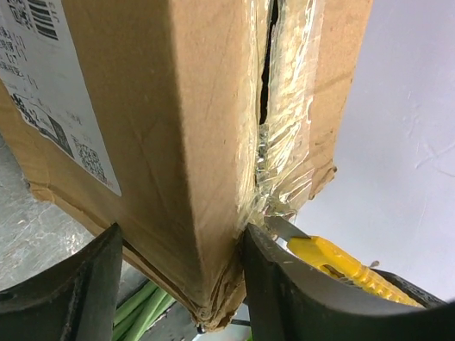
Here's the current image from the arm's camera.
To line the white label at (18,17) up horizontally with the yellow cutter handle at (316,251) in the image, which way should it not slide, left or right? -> Left.
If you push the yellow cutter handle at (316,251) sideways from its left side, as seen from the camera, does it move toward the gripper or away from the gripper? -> Away from the gripper.
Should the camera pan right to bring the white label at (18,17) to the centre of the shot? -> No.
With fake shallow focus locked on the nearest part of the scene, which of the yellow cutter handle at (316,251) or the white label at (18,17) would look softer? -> The yellow cutter handle.
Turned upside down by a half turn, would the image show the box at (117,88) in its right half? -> Yes.
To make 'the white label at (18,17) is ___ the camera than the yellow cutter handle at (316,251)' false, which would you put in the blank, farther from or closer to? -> Farther from.
